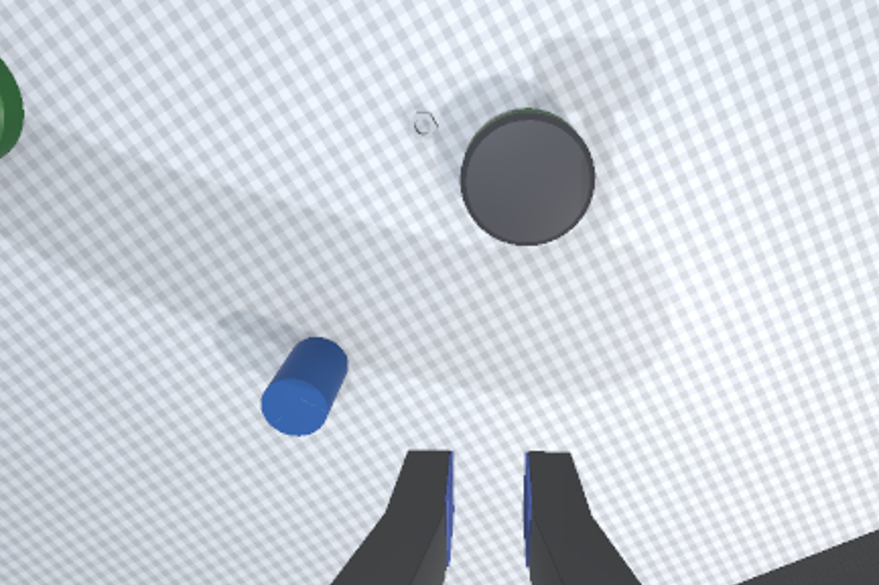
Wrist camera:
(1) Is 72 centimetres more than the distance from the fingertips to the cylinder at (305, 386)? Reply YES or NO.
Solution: YES
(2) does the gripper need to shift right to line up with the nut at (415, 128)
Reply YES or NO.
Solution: NO
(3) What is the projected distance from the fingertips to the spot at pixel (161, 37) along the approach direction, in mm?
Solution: 299
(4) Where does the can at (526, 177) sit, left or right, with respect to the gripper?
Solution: right
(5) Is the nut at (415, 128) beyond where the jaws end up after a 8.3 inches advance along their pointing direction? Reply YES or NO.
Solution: YES
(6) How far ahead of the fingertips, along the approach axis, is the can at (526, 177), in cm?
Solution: 26.0
